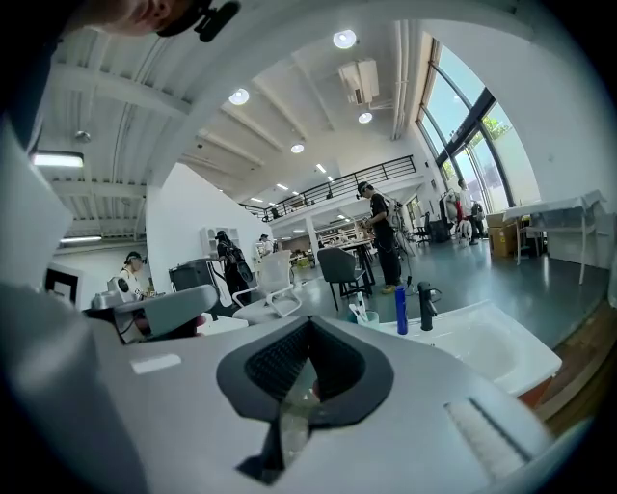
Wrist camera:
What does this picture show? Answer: A fisheye view over a gripper shows a large, bright indoor workspace with a white sink, chairs, several people, tall windows and an upper level with a railing.
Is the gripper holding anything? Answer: No object can be clearly seen held between the gripper's dark pads.
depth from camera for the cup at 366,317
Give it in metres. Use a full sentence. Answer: Along the camera's viewing axis, the cup at 366,317 is 0.44m out.
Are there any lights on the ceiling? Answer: Yes, several lights are on the ceiling.
